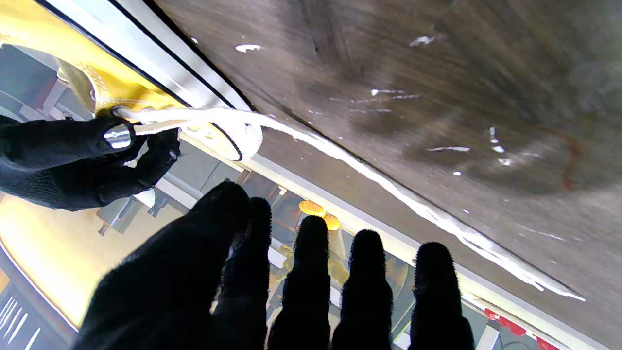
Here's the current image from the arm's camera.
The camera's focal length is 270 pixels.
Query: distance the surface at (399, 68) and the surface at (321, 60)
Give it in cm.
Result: It comes to 3.2 centimetres.
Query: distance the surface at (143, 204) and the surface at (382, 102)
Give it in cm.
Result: It comes to 63.0 centimetres.
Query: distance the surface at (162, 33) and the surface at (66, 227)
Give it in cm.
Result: It comes to 68.9 centimetres.
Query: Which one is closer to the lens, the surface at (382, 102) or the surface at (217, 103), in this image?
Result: The surface at (382, 102) is in front.
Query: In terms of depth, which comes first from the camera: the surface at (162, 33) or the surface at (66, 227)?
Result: The surface at (162, 33) is closer.
